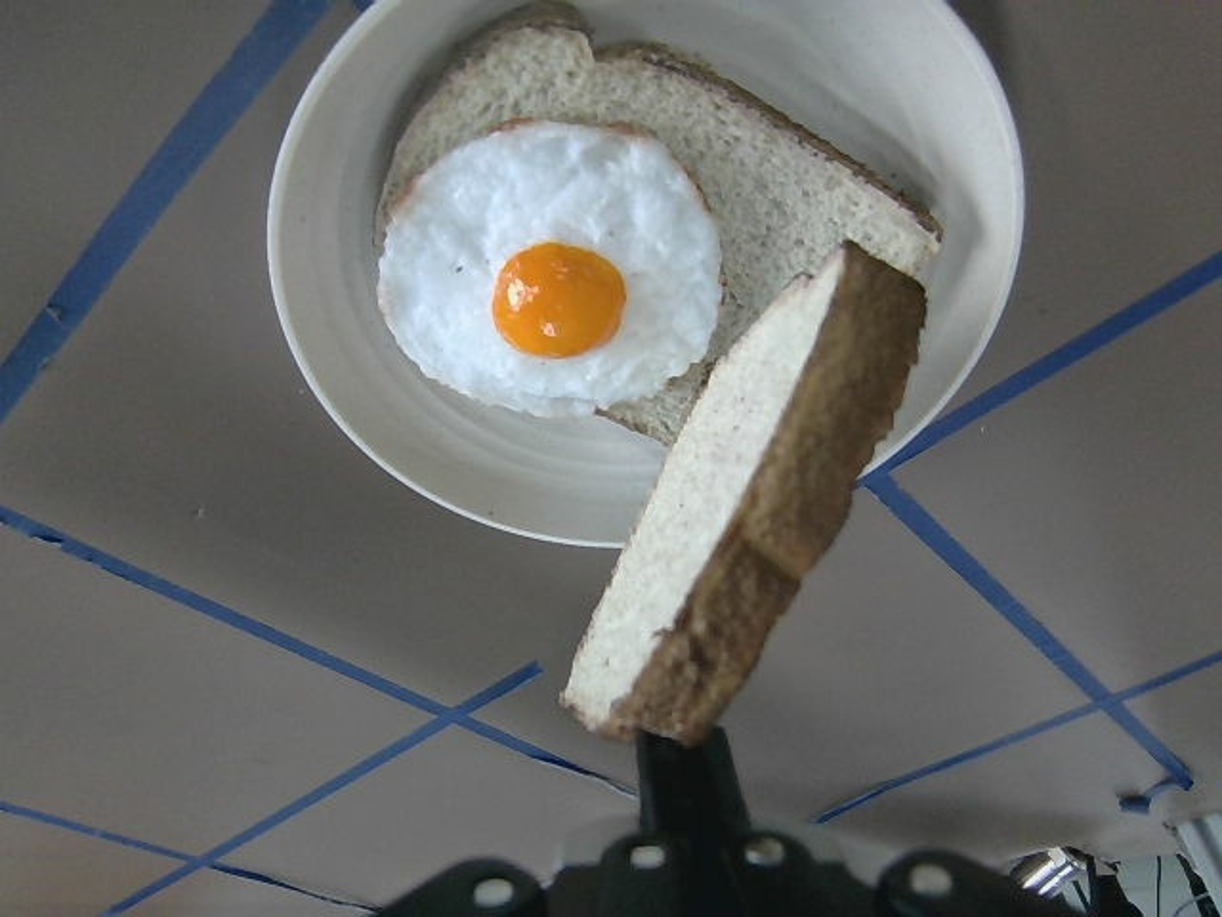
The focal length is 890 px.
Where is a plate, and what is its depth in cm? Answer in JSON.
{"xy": [888, 77], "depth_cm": 21.3}
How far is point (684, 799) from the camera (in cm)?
12.9
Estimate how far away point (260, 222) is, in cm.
24.8
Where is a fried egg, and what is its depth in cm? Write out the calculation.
Pixel: (548, 266)
Edges: (379, 268), (718, 268)
Apparent size = 718 - 379 = 339 px
True size ≈ 8.9 cm
Distance from the camera = focal length · true size / apparent size = 890 · 8.9 / 339 = 23.4 cm
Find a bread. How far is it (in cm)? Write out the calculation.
Pixel: (749, 505)
Edges: (619, 738), (879, 261)
Apparent size = √((879 - 619)² + (738 - 261)²) = 543 px
True size ≈ 8.4 cm
Distance from the camera = focal length · true size / apparent size = 890 · 8.4 / 543 = 13.8 cm
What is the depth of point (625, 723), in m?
0.143
